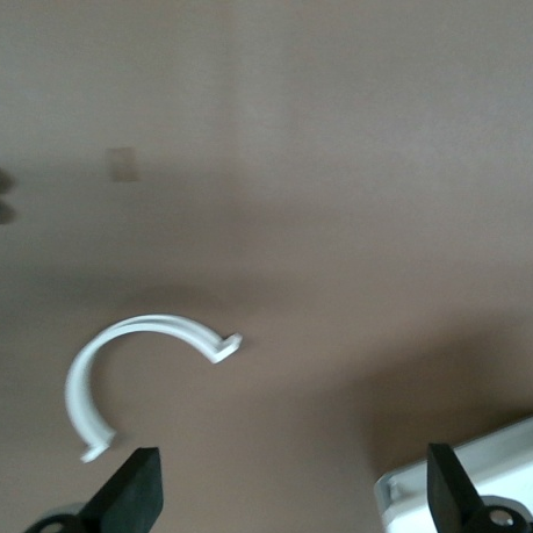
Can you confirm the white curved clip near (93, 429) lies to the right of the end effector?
no
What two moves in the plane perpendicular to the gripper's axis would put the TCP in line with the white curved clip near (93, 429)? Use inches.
left by 8.8 in / down by 4.3 in
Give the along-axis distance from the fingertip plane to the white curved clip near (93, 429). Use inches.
10.9 in
